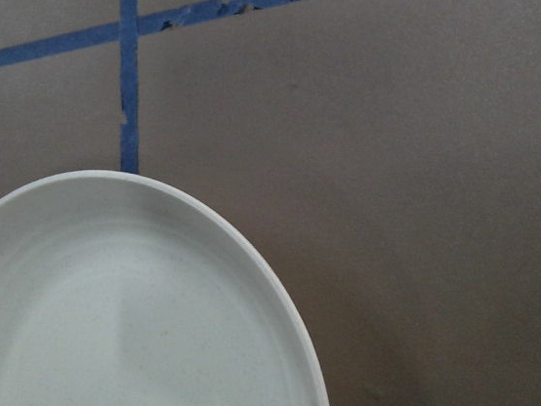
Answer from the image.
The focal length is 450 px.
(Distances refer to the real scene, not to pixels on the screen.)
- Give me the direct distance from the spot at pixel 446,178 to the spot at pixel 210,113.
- 0.102 m
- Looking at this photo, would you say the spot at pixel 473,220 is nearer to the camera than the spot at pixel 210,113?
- Yes
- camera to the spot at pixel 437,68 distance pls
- 0.173 m
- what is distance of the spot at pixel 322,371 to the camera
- 0.174 m
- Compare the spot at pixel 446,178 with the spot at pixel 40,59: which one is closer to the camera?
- The spot at pixel 446,178
